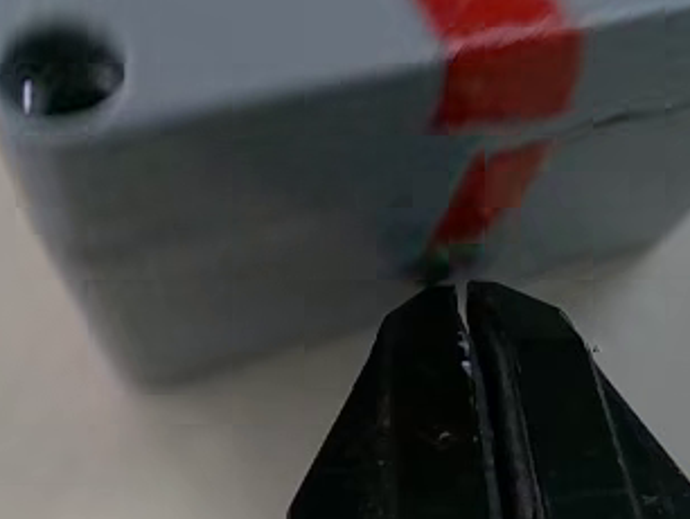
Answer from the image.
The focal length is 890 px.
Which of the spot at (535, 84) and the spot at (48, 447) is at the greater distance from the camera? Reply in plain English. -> From the camera's viewpoint, the farther of the spot at (535, 84) and the spot at (48, 447) is the spot at (48, 447).
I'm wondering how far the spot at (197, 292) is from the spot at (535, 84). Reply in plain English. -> The straight-line distance between the spot at (535, 84) and the spot at (197, 292) is 3.6 cm.
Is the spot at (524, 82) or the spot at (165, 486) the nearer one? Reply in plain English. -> Between the spot at (524, 82) and the spot at (165, 486), the one closer to the camera is the spot at (524, 82).
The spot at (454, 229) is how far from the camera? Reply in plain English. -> The camera is separated from the spot at (454, 229) by 8.8 cm.
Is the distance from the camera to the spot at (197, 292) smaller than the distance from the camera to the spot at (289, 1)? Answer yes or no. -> No.
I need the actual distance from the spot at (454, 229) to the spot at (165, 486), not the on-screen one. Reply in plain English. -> As the crow flies, the spot at (454, 229) to the spot at (165, 486) is 4.5 cm.
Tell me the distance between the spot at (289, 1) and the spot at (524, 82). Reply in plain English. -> Taking depth into account, the spot at (289, 1) and the spot at (524, 82) are 1.8 cm apart.
